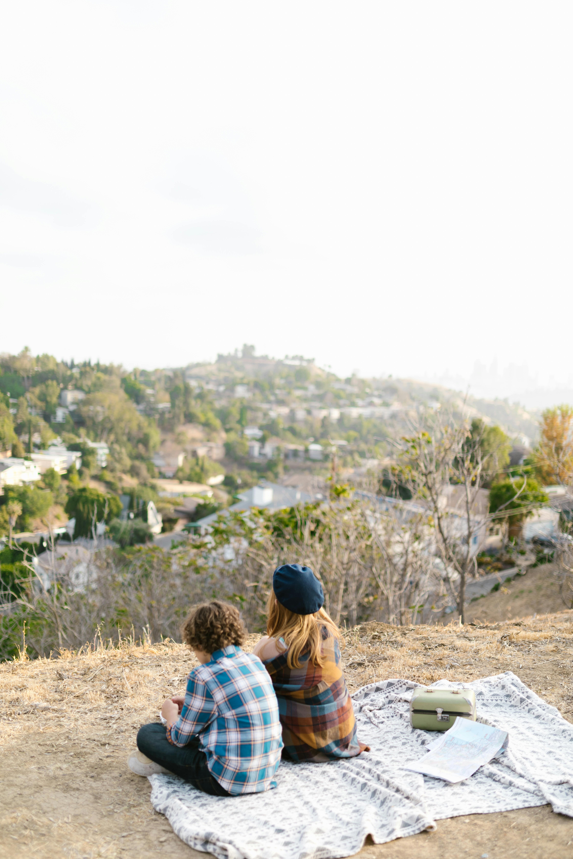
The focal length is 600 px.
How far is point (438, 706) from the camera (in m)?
3.12
